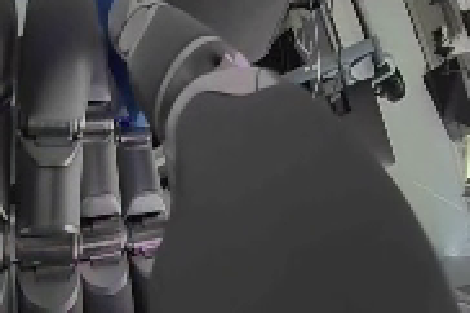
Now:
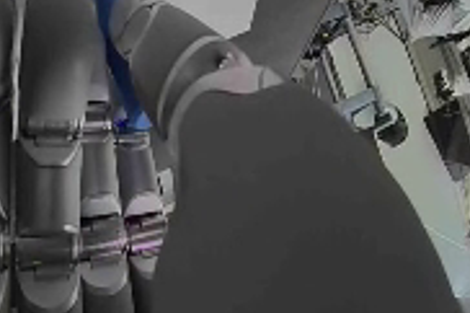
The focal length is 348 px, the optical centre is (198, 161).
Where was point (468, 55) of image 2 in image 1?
[468, 18]
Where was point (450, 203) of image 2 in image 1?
[447, 162]
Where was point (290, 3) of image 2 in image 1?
out of view
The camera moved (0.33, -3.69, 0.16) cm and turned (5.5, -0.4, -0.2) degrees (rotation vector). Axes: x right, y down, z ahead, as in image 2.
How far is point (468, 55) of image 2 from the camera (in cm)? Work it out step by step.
Same point in image 1: (468, 18)
Lens distortion: too large to triangulate
Estimated depth ≈ 218.0 cm
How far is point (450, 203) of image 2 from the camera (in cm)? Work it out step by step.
Same point in image 1: (447, 162)
Lens distortion: too large to triangulate
Estimated depth ≈ 295.2 cm
